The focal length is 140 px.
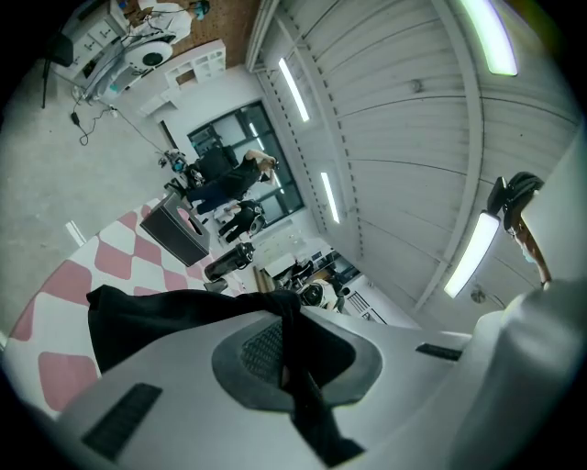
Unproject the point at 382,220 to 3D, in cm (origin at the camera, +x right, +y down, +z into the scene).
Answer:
(162.6, -28.5, 224.6)

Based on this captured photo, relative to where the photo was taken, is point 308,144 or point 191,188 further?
point 308,144

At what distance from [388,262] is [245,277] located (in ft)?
10.443

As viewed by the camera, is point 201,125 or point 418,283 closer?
point 418,283

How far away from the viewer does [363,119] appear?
1.446 meters

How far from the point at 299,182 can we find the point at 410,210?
10.296 ft

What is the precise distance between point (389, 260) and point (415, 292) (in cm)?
86.8

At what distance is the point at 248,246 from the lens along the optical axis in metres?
0.526

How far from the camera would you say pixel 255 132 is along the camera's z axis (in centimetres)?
314.9

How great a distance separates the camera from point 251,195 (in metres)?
3.746

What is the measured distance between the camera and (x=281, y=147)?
3.570 metres

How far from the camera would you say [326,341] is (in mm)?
73

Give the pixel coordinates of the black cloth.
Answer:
[165,316]

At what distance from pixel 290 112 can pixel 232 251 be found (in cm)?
375.5

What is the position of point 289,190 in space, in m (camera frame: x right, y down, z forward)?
(-0.083, -1.434, 4.188)

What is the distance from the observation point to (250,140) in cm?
320.5

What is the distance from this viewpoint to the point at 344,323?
75 mm

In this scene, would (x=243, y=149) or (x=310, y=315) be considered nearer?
(x=310, y=315)
